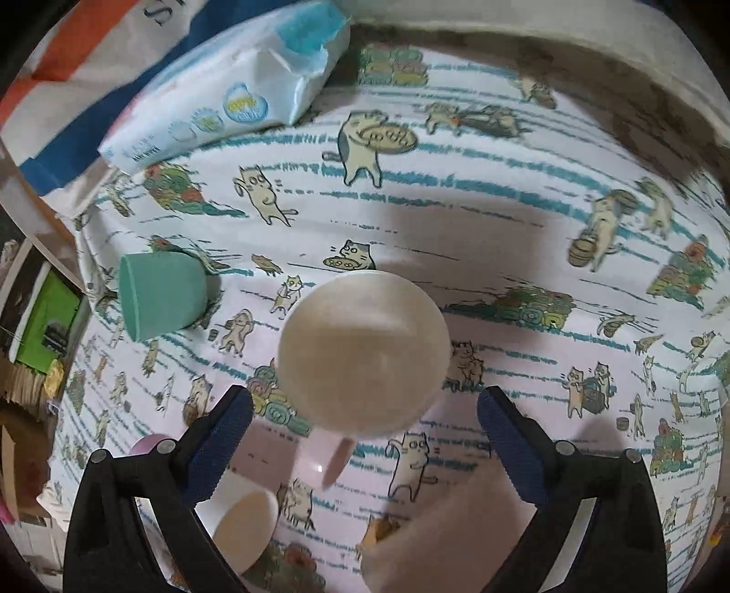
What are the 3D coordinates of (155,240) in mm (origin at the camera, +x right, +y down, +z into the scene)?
(-240, -77, 248)

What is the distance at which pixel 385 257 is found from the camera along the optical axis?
0.610ft

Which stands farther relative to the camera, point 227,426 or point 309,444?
point 309,444

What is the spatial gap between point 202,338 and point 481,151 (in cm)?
28.3

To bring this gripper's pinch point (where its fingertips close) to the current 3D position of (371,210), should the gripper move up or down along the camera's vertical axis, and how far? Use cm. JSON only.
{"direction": "up", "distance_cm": 9.0}

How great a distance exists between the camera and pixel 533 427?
0.07 m

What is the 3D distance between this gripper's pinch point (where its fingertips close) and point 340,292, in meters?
0.05

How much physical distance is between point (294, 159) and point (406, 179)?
2.34 inches

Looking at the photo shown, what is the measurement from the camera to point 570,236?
0.12 metres

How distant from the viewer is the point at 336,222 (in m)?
0.16

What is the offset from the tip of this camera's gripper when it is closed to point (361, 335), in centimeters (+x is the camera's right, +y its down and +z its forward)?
(-0.3, -2.3, 1.3)

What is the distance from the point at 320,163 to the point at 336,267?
3.82 inches

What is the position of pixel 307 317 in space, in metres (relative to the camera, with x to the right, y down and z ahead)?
(-0.030, 0.005, 0.141)

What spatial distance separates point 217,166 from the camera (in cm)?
14.2

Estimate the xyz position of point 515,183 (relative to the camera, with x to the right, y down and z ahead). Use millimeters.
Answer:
(71, -59, 109)

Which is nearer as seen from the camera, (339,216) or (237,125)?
(237,125)

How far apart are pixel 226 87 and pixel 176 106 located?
43mm

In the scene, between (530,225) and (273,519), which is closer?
(530,225)

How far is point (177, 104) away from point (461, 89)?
173 millimetres

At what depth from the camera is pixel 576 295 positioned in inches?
6.44

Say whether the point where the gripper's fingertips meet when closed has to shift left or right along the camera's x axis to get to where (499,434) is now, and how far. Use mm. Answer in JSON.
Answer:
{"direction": "right", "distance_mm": 48}

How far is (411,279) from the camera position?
208mm

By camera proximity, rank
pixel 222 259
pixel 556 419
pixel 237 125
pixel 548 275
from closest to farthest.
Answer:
1. pixel 237 125
2. pixel 548 275
3. pixel 556 419
4. pixel 222 259

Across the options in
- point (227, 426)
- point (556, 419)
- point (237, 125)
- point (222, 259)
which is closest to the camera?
point (227, 426)

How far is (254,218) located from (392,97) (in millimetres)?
121

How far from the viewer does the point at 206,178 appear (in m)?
0.15

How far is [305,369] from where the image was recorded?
13.3 cm
